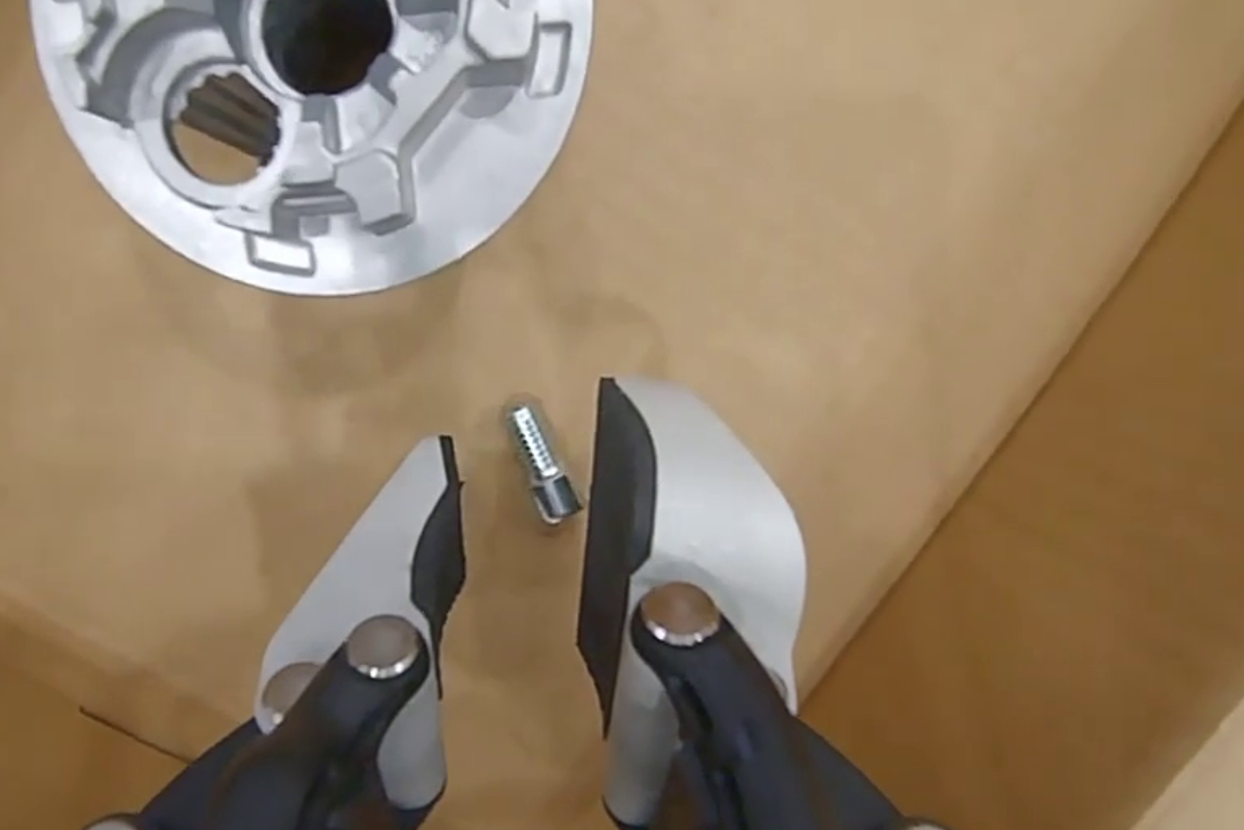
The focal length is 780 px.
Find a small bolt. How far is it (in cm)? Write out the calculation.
Pixel: (539, 478)
Endpoints: (514, 403), (566, 519)
Apparent span = sqrt((566 - 514)**2 + (519 - 403)**2) = 127 px
Physical span ~ 2.3 cm
Depth = focal length * physical span / apparent span = 780 * 2.3 / 127 = 14.1 cm
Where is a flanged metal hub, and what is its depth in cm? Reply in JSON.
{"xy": [308, 34], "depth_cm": 8.3}
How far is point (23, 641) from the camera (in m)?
0.15
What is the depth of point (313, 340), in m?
0.14
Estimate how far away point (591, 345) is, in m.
0.14
